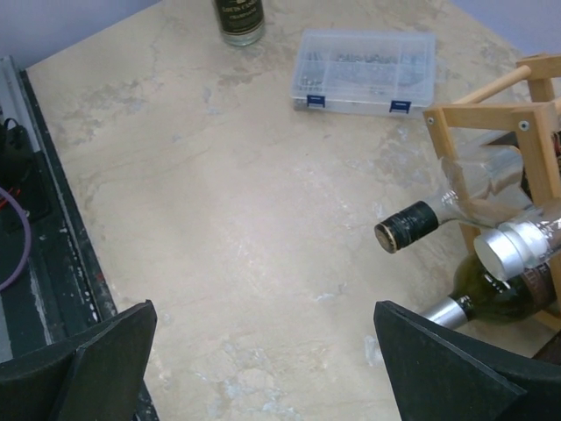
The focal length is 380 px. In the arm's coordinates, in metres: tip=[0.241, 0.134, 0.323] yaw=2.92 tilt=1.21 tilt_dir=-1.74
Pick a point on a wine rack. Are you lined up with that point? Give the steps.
Wine rack: pixel (528, 118)
Where the gripper would land if lowered straight down: (304, 374)
Offset right in the image ≈ 0.174 m
Offset up in the image ≈ 0.142 m
Image right, in the arm's axes = (cos(yaw), sin(yaw)) = (cos(2.92), sin(2.92)) = (-0.976, 0.220)
Image up, in the arm's axes = (-sin(yaw), cos(yaw)) = (-0.220, -0.976)
Move = offset right · image right + offset up · image up = 0.174 · (-0.976, 0.220) + 0.142 · (-0.220, -0.976) = (-0.201, -0.100) m
Goal = tip + move = (0.241, 0.134) + (-0.201, -0.100) = (0.040, 0.034) m
Length of the move = √((-0.201)² + (-0.100)²) = 0.225 m
Lined up (within 0.02 m)? 0.225 ≥ 0.02, so no
